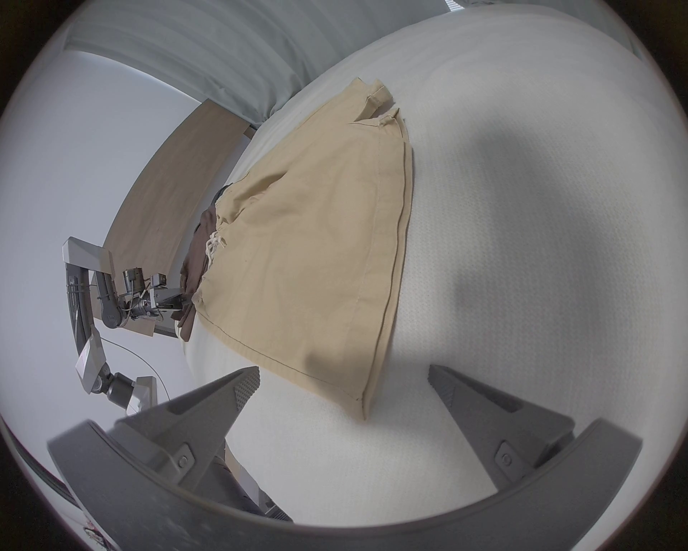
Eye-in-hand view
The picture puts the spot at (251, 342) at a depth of 0.161 m.
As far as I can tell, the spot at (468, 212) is 0.085 m from the camera.
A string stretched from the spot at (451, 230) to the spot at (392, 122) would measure 0.121 m.
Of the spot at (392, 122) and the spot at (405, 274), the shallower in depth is the spot at (405, 274).
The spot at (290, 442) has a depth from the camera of 0.108 m.
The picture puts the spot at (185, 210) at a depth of 0.779 m.
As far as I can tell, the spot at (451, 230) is 0.089 m from the camera.
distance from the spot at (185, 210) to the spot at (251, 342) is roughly 1.069 m
